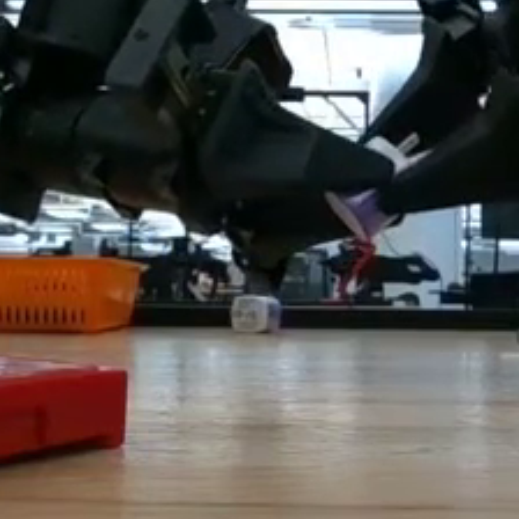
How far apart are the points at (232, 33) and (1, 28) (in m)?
0.11
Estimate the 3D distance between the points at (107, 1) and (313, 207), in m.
0.15
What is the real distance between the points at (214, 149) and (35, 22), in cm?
15.6
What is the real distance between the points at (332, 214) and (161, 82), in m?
0.10
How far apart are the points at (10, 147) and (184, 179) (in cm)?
10.0
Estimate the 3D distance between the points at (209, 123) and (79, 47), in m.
0.11
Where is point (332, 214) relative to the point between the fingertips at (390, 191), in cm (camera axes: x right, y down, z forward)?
-2.6, 1.0, 2.1
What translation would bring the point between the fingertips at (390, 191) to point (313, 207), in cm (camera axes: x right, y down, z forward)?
-3.5, 0.7, 2.8
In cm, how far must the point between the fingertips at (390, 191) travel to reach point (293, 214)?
5.5
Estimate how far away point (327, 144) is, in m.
0.32
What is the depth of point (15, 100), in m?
0.38
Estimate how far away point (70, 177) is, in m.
0.37
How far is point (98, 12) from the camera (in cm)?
38.3
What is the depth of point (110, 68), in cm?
28.0
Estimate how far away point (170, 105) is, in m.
0.32
